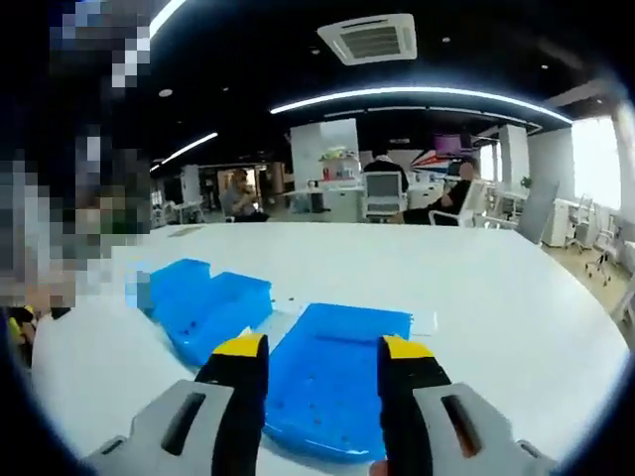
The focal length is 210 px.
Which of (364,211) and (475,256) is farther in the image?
(364,211)

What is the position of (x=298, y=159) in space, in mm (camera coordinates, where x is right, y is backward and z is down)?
(-534, -4510, -1826)

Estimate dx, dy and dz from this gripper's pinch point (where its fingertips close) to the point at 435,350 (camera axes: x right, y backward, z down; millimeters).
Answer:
(134, -88, 87)

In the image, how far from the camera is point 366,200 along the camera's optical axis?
2.403 m

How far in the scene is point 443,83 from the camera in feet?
7.293

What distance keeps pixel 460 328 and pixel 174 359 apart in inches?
16.59

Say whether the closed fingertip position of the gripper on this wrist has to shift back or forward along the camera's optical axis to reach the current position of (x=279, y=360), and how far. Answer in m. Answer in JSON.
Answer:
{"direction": "forward", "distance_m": 0.063}

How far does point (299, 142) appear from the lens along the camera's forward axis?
173.26 inches

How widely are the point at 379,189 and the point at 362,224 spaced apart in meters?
1.559

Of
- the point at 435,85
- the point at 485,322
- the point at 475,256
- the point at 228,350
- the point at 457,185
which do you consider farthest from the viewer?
the point at 435,85

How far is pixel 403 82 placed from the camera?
8.054 ft

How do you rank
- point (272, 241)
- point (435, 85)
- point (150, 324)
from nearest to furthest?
point (150, 324), point (272, 241), point (435, 85)

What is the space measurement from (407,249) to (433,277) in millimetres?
175

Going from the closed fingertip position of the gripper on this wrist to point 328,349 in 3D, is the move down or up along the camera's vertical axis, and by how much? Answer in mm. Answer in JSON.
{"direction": "down", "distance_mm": 82}

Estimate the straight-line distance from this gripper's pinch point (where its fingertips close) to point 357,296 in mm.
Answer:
254

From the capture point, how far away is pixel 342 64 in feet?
6.788

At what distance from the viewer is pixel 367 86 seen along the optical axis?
271.0 centimetres

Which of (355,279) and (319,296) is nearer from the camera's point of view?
(319,296)

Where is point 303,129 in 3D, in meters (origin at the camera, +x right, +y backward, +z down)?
(-0.423, -4.301, -2.501)

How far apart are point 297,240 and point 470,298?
58.0 centimetres

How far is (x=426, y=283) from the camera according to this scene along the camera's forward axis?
1.252 feet

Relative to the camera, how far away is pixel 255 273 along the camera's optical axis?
499 mm

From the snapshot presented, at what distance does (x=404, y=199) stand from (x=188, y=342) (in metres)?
2.436

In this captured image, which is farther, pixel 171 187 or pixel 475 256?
pixel 171 187

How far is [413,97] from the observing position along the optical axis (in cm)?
314.9

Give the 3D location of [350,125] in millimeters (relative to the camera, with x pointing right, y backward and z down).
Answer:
(539, -3499, -2135)

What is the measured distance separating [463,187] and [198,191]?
515.4 cm
